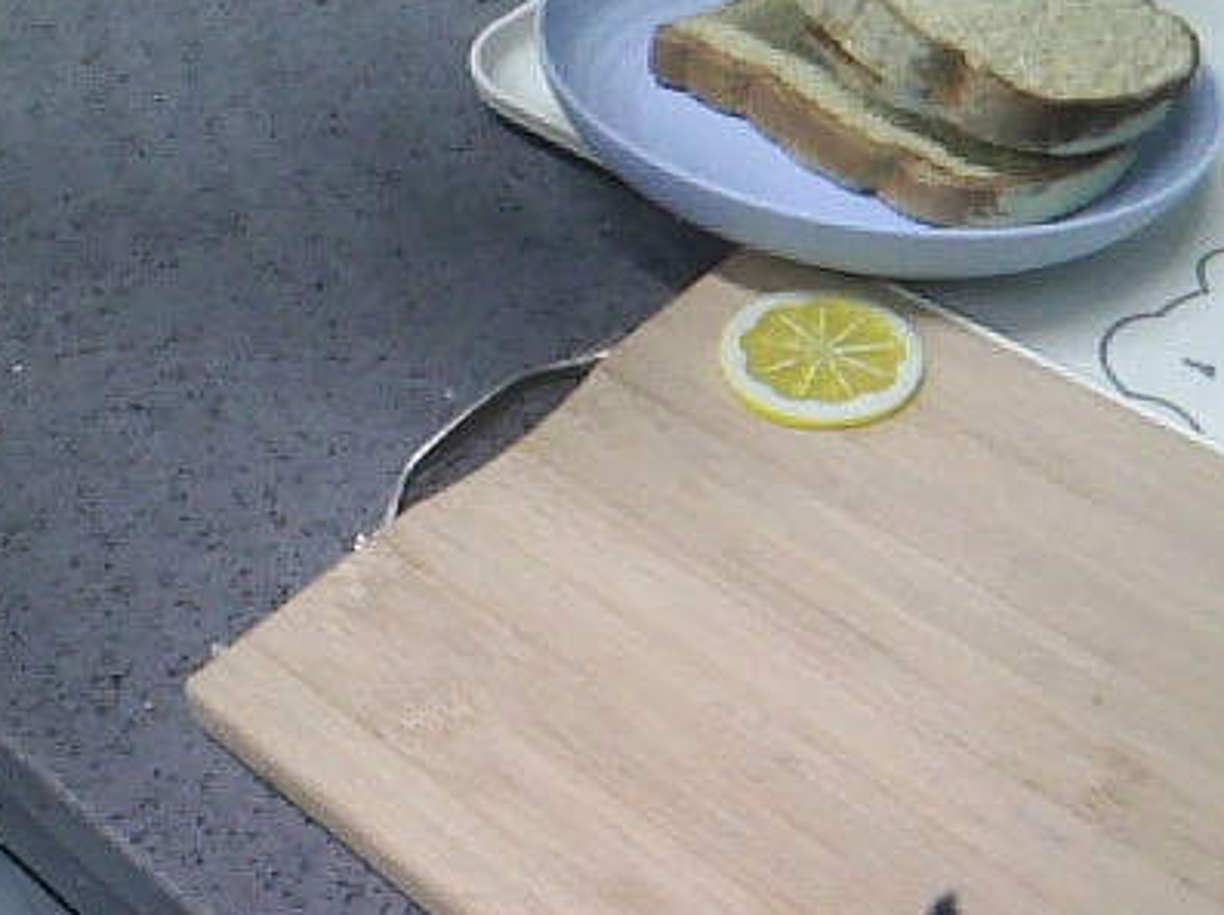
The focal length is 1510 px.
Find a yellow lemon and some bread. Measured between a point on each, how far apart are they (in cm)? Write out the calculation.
Yellow lemon: pixel (815, 358), depth ≈ 43.6 cm
Bread: pixel (738, 56), depth ≈ 49.8 cm
Offset across the image ≈ 11.2 cm
Depth offset = 49.8 - 43.6 = 6.2 cm
Straight-line distance = √(offset across the image² + depth offset²) = √(11.2² + 6.2²) = 12.8 cm
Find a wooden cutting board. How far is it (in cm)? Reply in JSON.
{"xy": [710, 688], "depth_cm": 36.8}
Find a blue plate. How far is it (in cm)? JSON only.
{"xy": [692, 137], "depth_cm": 50.3}
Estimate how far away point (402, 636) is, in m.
0.38
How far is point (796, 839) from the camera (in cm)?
34.2
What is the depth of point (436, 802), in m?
0.35
